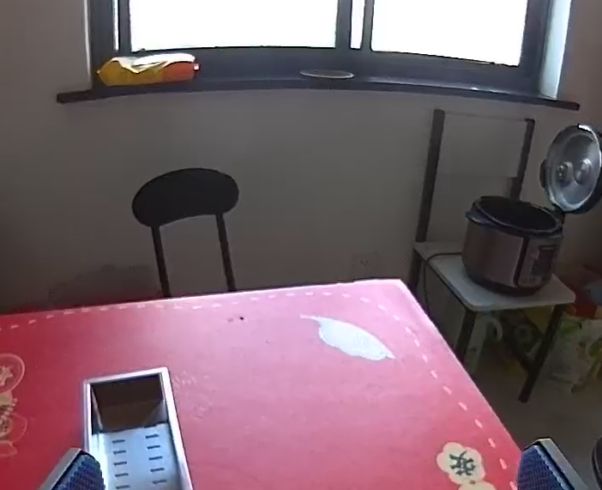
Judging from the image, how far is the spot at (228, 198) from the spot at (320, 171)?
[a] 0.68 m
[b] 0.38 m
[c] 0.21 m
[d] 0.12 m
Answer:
b
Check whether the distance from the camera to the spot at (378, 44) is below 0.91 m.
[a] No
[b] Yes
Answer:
a
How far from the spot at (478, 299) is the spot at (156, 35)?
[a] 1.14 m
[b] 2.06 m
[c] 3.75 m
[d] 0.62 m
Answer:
a
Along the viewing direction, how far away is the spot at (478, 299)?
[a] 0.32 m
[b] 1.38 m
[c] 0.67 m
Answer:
b
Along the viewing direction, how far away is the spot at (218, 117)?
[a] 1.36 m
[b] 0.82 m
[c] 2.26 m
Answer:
a
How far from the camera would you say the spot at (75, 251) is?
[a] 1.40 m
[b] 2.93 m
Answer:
a
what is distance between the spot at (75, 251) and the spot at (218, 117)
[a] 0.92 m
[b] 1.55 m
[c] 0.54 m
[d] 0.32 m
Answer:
c
